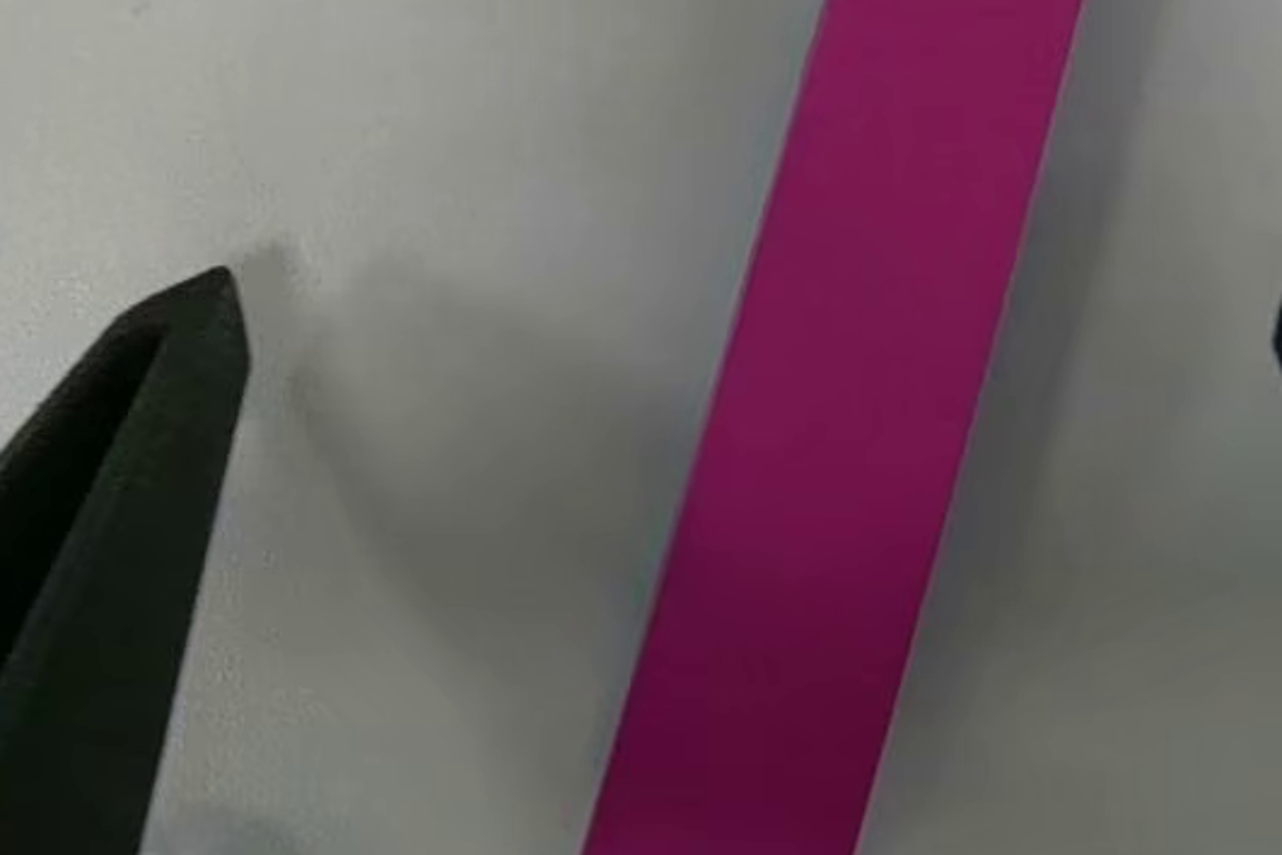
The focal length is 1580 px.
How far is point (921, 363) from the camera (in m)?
0.122
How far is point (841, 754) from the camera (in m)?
0.119
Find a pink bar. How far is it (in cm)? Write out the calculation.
Position in the image: (817, 498)
Edge pixels: (762, 225), (1004, 294)
Size in pixels = √((1004 - 762)² + (294 - 225)²) = 252 px
Actual size ≈ 2.0 cm
Distance from the camera = focal length · actual size / size in pixels = 1580 · 2.0 / 252 = 12.5 cm
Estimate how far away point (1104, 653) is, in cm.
13.1
